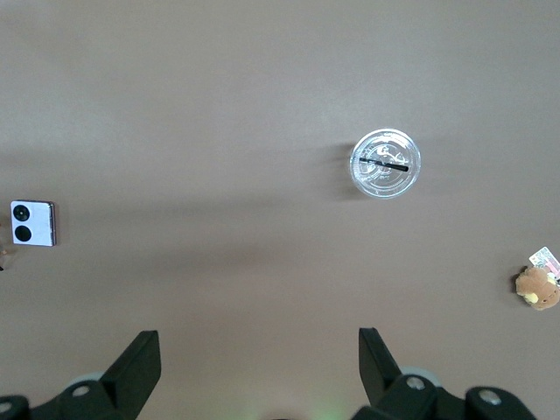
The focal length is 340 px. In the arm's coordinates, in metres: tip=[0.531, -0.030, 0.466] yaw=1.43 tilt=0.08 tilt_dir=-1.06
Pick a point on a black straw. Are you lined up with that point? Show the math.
Black straw: at (386, 164)
Spot straight below the gripper: (289, 202)
Error right in the picture ~ 0.140 m
Error up in the picture ~ 0.072 m
Picture right, in the arm's axes = (cos(yaw), sin(yaw)) = (cos(1.43), sin(1.43)) = (0.140, 0.990)
Picture up, in the arm's axes = (-sin(yaw), cos(yaw)) = (-0.990, 0.140)
Move = error right * picture right + error up * picture up = 0.140 * (0.140, 0.990) + 0.072 * (-0.990, 0.140) = (-0.052, 0.149) m
Goal = tip + move = (0.531, -0.030) + (-0.052, 0.149) = (0.479, 0.119) m
Distance to move = sqrt((-0.052)**2 + 0.149**2) = 0.158 m
Lined up (within 0.02 m)? 0.158 >= 0.02, so no
